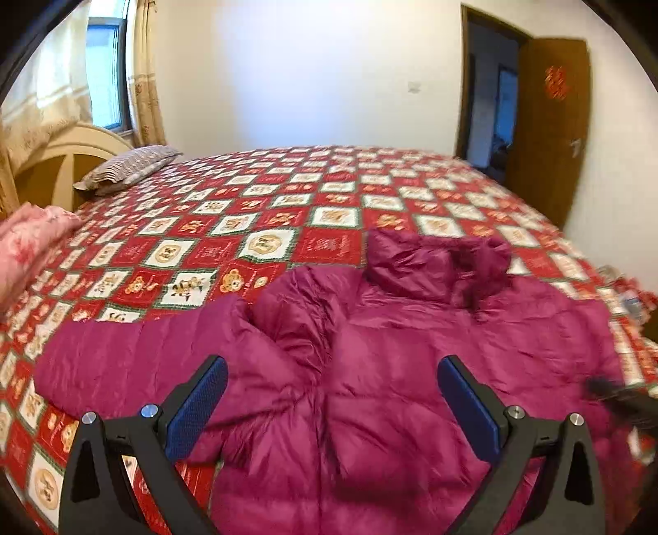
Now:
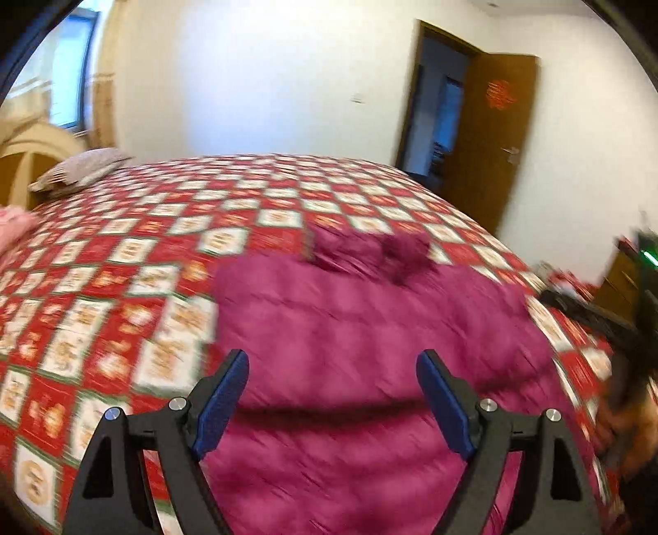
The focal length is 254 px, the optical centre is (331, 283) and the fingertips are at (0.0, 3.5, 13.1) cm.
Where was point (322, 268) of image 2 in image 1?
[382, 286]
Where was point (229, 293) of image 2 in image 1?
[266, 309]
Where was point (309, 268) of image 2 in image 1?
[367, 285]
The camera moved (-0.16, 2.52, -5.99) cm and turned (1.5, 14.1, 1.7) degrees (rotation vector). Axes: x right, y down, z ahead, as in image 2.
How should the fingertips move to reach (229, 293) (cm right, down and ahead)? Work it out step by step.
Same point in image 1: (266, 309)
Lens distortion: too large to triangulate
Depth ≈ 24.5 cm
Right of the camera ≈ -10.5 cm
Down from the camera ≈ 1.0 cm
From the fingertips = (right, down, depth) − fingertips = (-10.5, 1.0, 24.5) − (0.0, 3.5, 13.1) = (-10.5, -2.5, 11.4) cm
Between the fingers? no
